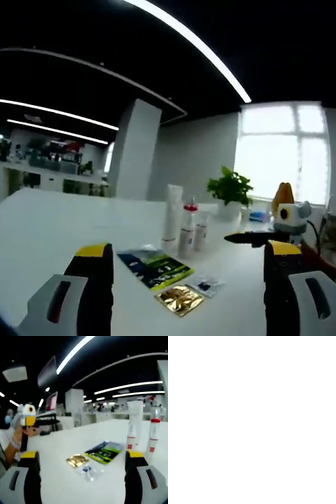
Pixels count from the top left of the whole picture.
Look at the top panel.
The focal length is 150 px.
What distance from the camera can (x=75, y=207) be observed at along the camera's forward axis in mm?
592

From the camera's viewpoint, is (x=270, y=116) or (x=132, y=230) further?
(x=270, y=116)

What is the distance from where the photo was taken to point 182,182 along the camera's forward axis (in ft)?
10.601

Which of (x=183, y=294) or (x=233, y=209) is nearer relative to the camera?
(x=183, y=294)

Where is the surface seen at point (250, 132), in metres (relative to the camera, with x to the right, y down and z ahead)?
(1.479, -0.683, 2.365)

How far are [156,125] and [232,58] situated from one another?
6.993 feet

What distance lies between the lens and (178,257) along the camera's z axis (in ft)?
1.119

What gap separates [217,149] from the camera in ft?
8.998

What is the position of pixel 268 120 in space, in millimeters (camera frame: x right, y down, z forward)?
(1761, -898, 2121)

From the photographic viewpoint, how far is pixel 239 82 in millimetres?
1789

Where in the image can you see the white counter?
(45, 224)

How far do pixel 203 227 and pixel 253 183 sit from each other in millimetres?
2212

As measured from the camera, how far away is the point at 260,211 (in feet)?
3.144

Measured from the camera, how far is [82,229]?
385 mm

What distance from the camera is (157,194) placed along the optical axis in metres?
3.728

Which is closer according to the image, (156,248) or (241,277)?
(241,277)

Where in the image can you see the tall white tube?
[172, 210]

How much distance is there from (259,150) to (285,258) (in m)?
2.619

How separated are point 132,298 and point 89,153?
5.149 meters
